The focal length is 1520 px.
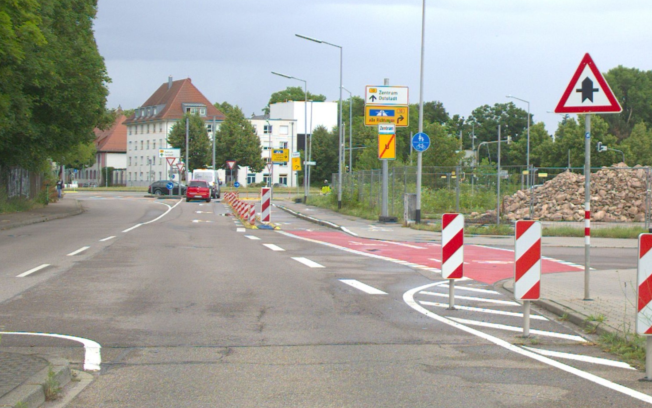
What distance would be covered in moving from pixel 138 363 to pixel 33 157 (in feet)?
192

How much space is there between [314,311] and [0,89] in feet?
86.6

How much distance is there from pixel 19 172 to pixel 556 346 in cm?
5239

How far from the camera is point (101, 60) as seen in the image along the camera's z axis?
61884 mm

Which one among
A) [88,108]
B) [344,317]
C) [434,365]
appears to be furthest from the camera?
[88,108]

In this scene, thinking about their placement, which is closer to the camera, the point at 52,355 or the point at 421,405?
the point at 421,405

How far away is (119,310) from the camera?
17168mm

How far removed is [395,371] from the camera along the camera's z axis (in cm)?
1199

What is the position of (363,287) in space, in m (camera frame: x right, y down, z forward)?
(0.52, 1.16, 21.21)

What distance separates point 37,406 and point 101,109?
5314cm

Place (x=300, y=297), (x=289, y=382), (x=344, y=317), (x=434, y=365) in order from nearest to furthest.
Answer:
(x=289, y=382) → (x=434, y=365) → (x=344, y=317) → (x=300, y=297)

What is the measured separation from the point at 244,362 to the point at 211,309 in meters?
4.56

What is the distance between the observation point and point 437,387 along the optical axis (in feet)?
35.9

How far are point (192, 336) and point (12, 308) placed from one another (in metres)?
3.47

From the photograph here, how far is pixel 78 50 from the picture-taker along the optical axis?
6164cm

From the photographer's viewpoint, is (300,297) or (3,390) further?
(300,297)

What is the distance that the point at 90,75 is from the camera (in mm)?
62352

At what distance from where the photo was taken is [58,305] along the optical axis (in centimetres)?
1770

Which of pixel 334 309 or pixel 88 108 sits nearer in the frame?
pixel 334 309

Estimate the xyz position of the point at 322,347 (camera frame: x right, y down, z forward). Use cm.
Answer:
(-3, 130, 1386)

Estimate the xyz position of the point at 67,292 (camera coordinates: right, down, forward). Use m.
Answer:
(-3.30, 1.12, 19.45)

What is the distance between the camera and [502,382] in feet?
37.2

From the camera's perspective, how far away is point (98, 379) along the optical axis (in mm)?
11495
